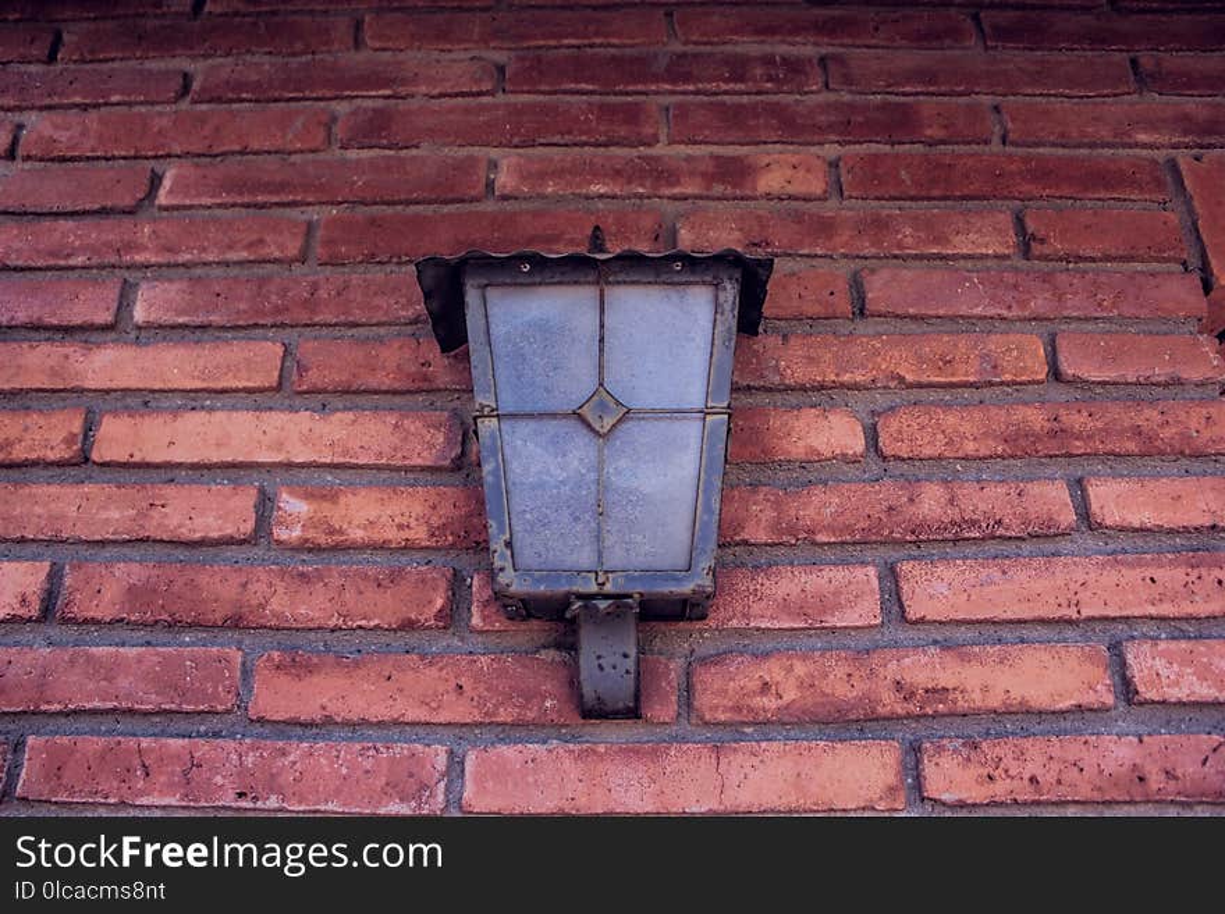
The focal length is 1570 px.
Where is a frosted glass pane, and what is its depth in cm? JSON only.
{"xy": [650, 491], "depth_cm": 93.8}
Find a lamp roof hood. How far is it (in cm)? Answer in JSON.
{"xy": [453, 283], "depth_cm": 97.7}
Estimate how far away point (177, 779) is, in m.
0.971
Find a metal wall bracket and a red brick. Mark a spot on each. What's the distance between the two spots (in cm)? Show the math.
Metal wall bracket: at (607, 655), depth ~ 95.7 cm
Red brick: at (681, 779), depth ~ 96.6 cm
Gap in the image plane ~ 9.0 cm
Depth gap = 96.6 - 95.7 = 0.9 cm
Total distance = sqrt(gap in the image plane**2 + depth gap**2) = sqrt(9.0**2 + 0.9**2) = 9.0 cm
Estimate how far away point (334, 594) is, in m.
1.012
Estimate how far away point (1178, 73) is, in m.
1.161
